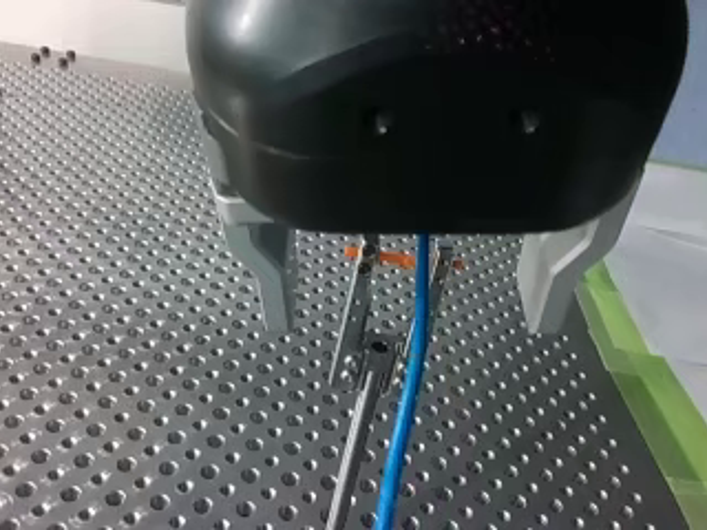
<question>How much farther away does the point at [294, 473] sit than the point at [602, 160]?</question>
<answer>Looks like 255 mm.</answer>
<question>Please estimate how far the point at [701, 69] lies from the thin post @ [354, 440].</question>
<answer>They're about 988 mm apart.</answer>
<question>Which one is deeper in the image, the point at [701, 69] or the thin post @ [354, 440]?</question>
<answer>The more distant is the point at [701, 69].</answer>
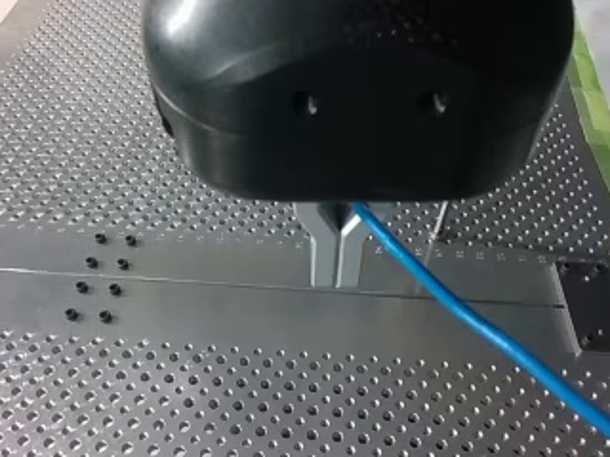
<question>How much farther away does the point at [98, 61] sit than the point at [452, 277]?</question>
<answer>Looks like 223 mm.</answer>
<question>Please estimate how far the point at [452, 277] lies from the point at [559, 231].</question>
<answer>They're about 135 mm apart.</answer>
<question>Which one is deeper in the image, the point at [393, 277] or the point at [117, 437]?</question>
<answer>The more distant is the point at [393, 277].</answer>
